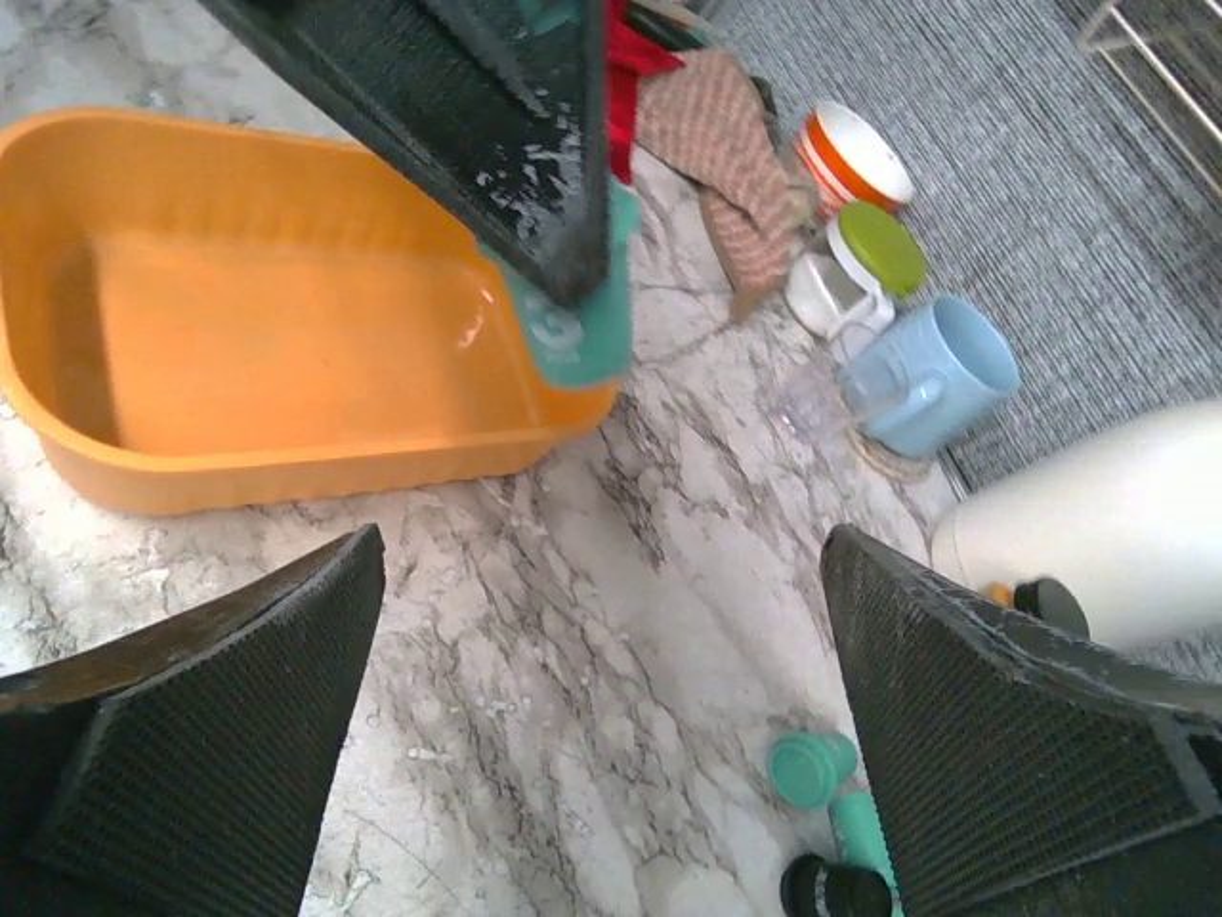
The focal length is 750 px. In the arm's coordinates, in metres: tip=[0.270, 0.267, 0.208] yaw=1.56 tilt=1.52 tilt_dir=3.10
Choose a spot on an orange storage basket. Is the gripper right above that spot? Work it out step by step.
Orange storage basket: at (249, 316)
Going straight down, the gripper lands at: (348, 769)
Offset right in the picture ≈ -0.089 m
Offset up in the picture ≈ 0.190 m
Picture right, in the arm's axes = (cos(yaw), sin(yaw)) = (cos(1.56), sin(1.56)) = (0.011, 1.000)
Picture up, in the arm's axes = (-sin(yaw), cos(yaw)) = (-1.000, 0.011)
Move = offset right × picture right + offset up × picture up = -0.089 × (0.011, 1.000) + 0.190 × (-1.000, 0.011) = (-0.191, -0.087) m
Target = tip + move = (0.270, 0.267) + (-0.191, -0.087) = (0.079, 0.180) m
Distance to move = √((-0.191)² + (-0.087)²) = 0.210 m
Lined up (within 0.02 m)? 0.210 ≥ 0.02, so no
